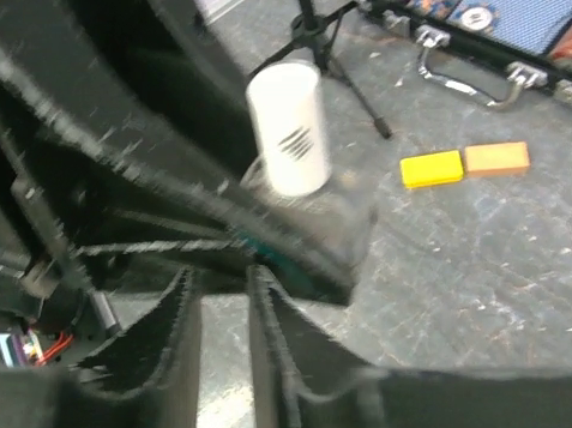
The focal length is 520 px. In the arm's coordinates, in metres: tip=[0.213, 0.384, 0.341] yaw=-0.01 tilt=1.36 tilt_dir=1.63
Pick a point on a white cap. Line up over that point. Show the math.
White cap: pixel (284, 86)
Spot straight below the gripper: (225, 275)
Gap right in the picture ≈ 0.028 m
Gap up in the picture ≈ 0.027 m
Picture right, in the arm's axes = (cos(yaw), sin(yaw)) = (cos(-0.01), sin(-0.01)) = (1.000, -0.010)
Picture up, in the arm's axes = (-sin(yaw), cos(yaw)) = (0.010, 1.000)
Move = gap right × picture right + gap up × picture up = 0.028 × (1.000, -0.010) + 0.027 × (0.010, 1.000) = (0.028, 0.027) m
New position = tip + move = (0.213, 0.384) + (0.028, 0.027) = (0.241, 0.411) m
Length of the move = √(0.028² + 0.027²) = 0.039 m
Already lined up (within 0.02 m)? 0.039 ≥ 0.02, so no
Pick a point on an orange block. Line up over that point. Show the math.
Orange block: pixel (493, 158)
Spot straight below the gripper: (225, 275)
Gap right in the picture ≈ 0.153 m
Gap up in the picture ≈ 0.202 m
Picture right, in the arm's axes = (cos(yaw), sin(yaw)) = (cos(-0.01), sin(-0.01)) = (1.000, -0.010)
Picture up, in the arm's axes = (-sin(yaw), cos(yaw)) = (0.010, 1.000)
Move = gap right × picture right + gap up × picture up = 0.153 × (1.000, -0.010) + 0.202 × (0.010, 1.000) = (0.155, 0.200) m
New position = tip + move = (0.213, 0.384) + (0.155, 0.200) = (0.368, 0.584) m
Length of the move = √(0.155² + 0.200²) = 0.253 m
Already lined up (within 0.02 m)? 0.253 ≥ 0.02, so no
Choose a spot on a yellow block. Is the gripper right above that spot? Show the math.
Yellow block: pixel (437, 168)
Spot straight below the gripper: (225, 275)
Gap right in the picture ≈ 0.105 m
Gap up in the picture ≈ 0.200 m
Picture right, in the arm's axes = (cos(yaw), sin(yaw)) = (cos(-0.01), sin(-0.01)) = (1.000, -0.010)
Picture up, in the arm's axes = (-sin(yaw), cos(yaw)) = (0.010, 1.000)
Move = gap right × picture right + gap up × picture up = 0.105 × (1.000, -0.010) + 0.200 × (0.010, 1.000) = (0.107, 0.199) m
New position = tip + move = (0.213, 0.384) + (0.107, 0.199) = (0.320, 0.583) m
Length of the move = √(0.107² + 0.199²) = 0.226 m
Lined up (within 0.02 m)? 0.226 ≥ 0.02, so no
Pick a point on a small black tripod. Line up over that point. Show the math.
Small black tripod: pixel (309, 26)
Spot straight below the gripper: (225, 275)
Gap right in the picture ≈ 0.009 m
Gap up in the picture ≈ 0.334 m
Picture right, in the arm's axes = (cos(yaw), sin(yaw)) = (cos(-0.01), sin(-0.01)) = (1.000, -0.010)
Picture up, in the arm's axes = (-sin(yaw), cos(yaw)) = (0.010, 1.000)
Move = gap right × picture right + gap up × picture up = 0.009 × (1.000, -0.010) + 0.334 × (0.010, 1.000) = (0.012, 0.334) m
New position = tip + move = (0.213, 0.384) + (0.012, 0.334) = (0.225, 0.718) m
Length of the move = √(0.012² + 0.334²) = 0.334 m
Already lined up (within 0.02 m)? 0.334 ≥ 0.02, so no
